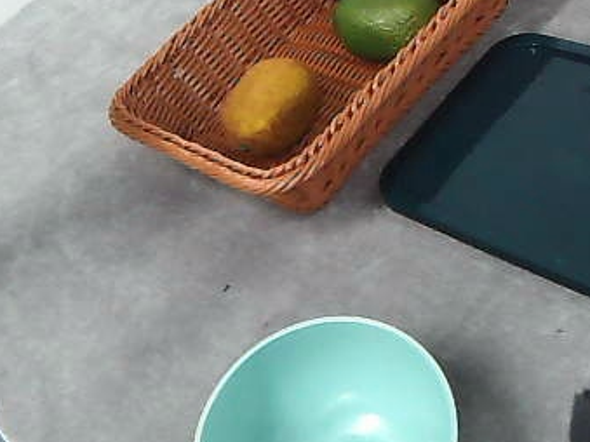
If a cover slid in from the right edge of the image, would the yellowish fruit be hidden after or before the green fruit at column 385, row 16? After.
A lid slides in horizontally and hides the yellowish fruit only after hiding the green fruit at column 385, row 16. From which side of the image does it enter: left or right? Right.
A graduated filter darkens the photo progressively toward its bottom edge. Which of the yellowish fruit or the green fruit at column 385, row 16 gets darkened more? The yellowish fruit.
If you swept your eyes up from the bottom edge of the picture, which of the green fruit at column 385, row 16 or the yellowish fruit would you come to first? The yellowish fruit.
